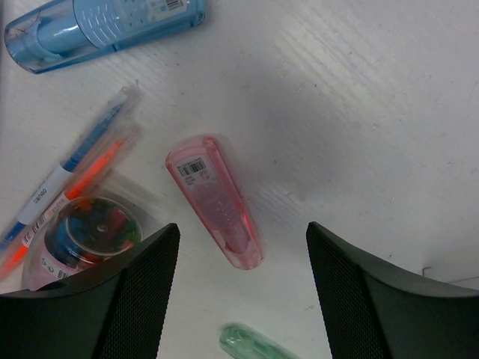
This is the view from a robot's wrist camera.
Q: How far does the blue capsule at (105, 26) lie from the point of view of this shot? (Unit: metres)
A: Approximately 0.112 m
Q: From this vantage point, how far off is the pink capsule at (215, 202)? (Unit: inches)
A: Approximately 5.9 in
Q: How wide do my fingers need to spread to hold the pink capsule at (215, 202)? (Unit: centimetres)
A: Approximately 2.5 cm
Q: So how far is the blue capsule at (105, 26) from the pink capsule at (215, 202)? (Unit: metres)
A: Approximately 0.088 m
